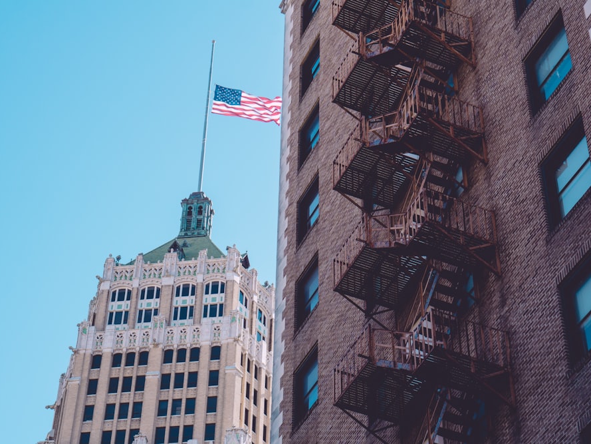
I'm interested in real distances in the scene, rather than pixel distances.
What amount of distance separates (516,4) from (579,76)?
4.78 meters

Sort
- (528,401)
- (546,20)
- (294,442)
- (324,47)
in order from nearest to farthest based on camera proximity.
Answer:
(528,401)
(546,20)
(294,442)
(324,47)

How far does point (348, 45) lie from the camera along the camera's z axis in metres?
36.1

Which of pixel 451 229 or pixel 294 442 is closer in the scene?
pixel 451 229

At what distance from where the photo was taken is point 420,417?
1007 inches

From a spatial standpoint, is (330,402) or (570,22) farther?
(330,402)

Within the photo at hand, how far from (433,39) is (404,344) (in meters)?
8.15

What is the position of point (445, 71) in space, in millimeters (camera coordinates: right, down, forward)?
(3870, -3870, 29542)

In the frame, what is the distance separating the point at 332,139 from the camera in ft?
117

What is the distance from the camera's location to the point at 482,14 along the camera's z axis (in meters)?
29.0

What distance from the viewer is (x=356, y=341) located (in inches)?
1100

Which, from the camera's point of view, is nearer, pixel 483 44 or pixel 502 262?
pixel 502 262

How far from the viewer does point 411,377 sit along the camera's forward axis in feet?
80.3

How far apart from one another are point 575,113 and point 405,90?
688 cm

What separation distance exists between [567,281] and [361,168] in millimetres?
9234

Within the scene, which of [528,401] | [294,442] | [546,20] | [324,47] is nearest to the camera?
[528,401]

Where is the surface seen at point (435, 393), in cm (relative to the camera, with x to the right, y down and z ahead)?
(299, 366, 2455)

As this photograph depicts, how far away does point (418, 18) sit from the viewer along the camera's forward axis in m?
29.1

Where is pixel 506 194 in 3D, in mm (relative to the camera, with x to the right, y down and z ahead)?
(4585, -593, 24942)

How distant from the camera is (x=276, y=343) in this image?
117 feet

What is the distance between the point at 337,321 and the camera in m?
31.4

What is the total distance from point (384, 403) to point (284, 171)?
1540cm

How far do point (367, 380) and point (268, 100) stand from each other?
164 ft
